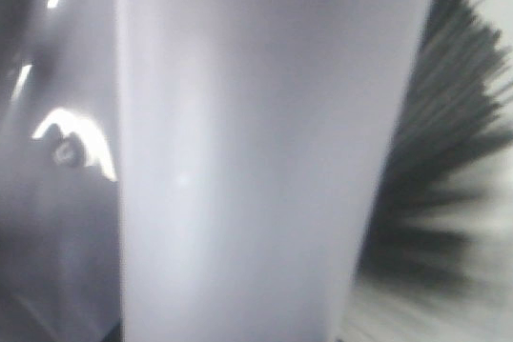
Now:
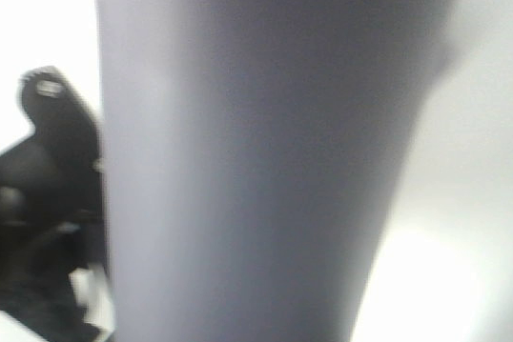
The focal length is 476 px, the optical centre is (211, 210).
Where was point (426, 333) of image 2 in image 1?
out of view
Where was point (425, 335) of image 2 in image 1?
out of view
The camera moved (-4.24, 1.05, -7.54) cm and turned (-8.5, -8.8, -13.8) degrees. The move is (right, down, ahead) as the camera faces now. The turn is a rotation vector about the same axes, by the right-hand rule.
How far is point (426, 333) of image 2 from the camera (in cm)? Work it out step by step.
Match in image 1: out of view, so can't triangulate
Depth ≈ 17.7 cm
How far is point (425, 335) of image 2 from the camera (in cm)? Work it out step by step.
Match in image 1: out of view, so can't triangulate
Depth ≈ 17.7 cm
